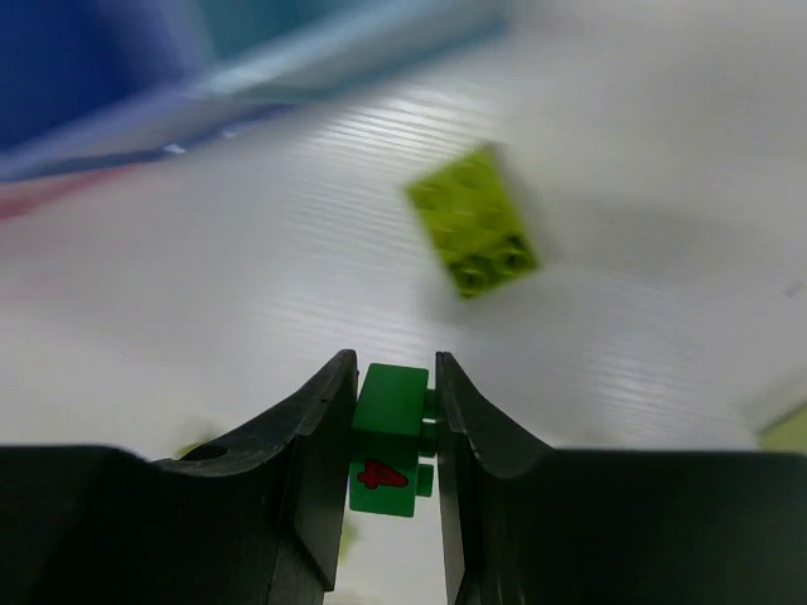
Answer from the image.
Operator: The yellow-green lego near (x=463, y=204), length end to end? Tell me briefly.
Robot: 1.8 inches.
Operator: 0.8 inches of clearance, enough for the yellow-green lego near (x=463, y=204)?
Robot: nope
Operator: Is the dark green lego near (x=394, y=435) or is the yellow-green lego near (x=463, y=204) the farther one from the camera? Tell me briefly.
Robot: That would be the yellow-green lego.
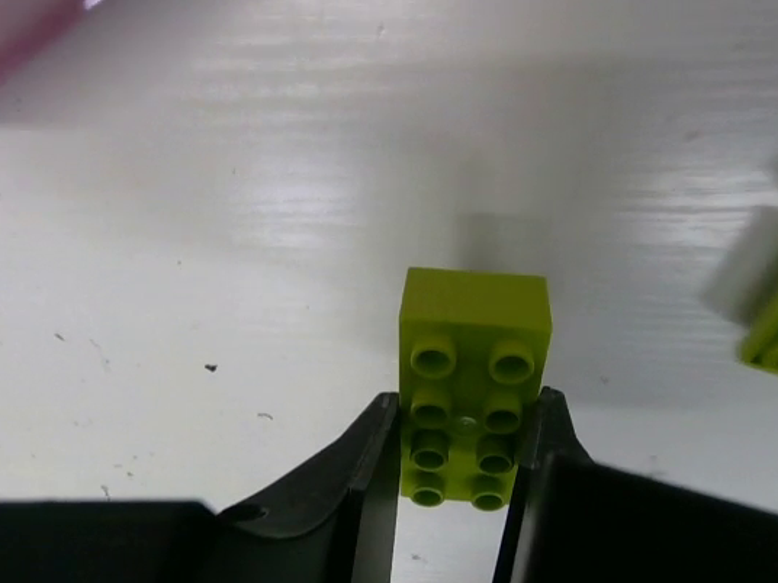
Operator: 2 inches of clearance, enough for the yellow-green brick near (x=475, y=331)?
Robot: yep
